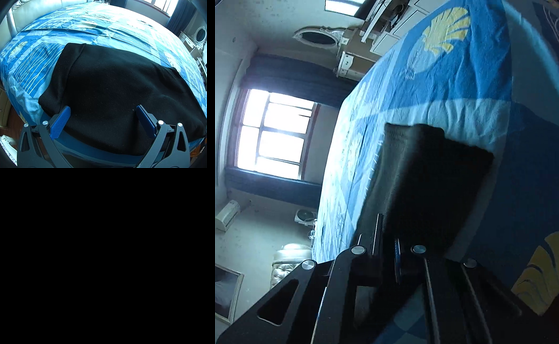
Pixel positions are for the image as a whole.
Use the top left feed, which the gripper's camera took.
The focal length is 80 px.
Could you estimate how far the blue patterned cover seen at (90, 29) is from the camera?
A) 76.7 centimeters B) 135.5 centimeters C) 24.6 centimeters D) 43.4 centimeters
C) 24.6 centimeters
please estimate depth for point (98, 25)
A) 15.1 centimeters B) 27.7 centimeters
B) 27.7 centimeters
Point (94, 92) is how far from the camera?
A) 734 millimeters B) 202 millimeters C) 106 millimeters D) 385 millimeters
C) 106 millimeters
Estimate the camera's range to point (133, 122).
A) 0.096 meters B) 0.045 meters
A) 0.096 meters
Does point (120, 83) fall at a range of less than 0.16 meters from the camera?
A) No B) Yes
B) Yes
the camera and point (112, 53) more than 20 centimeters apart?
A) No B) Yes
A) No
